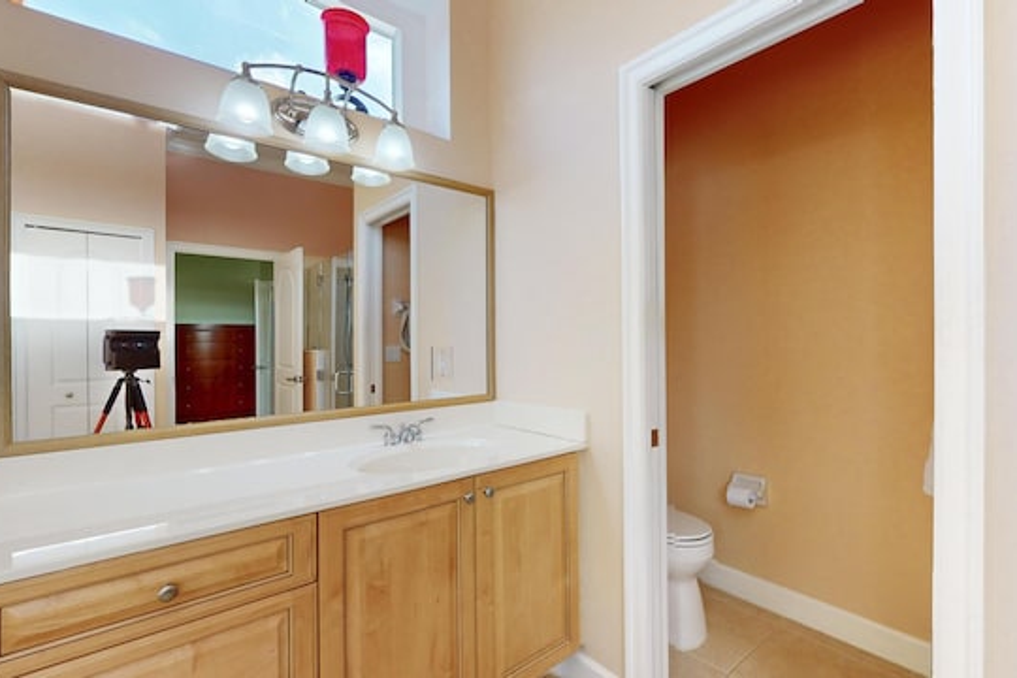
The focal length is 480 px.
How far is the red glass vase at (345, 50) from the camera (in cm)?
166.3
